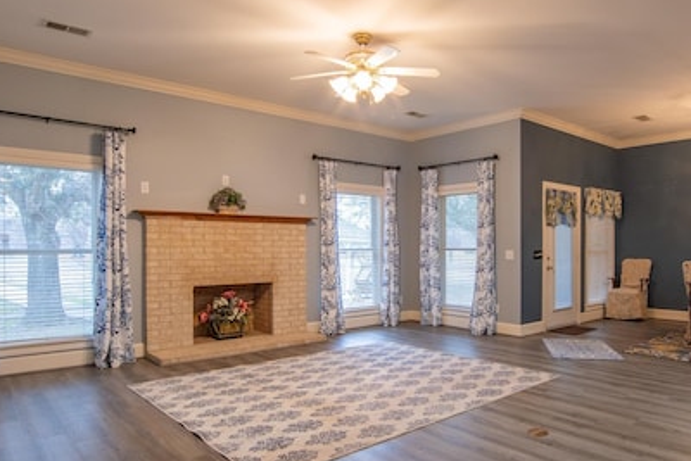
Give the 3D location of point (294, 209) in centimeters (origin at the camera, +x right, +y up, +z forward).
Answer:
(-64, 27, 709)

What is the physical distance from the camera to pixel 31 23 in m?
4.63

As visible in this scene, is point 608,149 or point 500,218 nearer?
point 500,218

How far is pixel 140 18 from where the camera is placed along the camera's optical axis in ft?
14.5

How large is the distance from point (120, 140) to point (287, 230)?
213 centimetres

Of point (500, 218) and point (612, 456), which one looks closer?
point (612, 456)

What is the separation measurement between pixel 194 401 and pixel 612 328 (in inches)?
227

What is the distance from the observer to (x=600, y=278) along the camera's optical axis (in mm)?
8166

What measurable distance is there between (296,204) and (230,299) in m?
1.51

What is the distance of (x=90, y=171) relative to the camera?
577 cm

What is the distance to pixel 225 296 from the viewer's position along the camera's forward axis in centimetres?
653

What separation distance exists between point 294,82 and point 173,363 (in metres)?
3.26

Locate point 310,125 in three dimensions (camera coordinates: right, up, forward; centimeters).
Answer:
(-45, 144, 726)

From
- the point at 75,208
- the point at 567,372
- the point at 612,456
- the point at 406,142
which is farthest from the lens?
the point at 406,142

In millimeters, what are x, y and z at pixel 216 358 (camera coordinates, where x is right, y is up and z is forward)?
(-1362, -1397, 5856)

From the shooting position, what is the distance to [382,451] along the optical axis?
3.10 metres

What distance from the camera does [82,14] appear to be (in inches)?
174

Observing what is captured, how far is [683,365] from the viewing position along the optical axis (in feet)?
16.0

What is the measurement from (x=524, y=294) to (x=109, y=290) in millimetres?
4881

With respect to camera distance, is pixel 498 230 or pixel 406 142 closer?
pixel 498 230

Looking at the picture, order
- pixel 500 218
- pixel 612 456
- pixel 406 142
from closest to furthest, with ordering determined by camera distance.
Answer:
pixel 612 456
pixel 500 218
pixel 406 142

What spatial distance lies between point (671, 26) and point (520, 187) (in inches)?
116

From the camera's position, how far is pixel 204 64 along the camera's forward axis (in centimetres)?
547
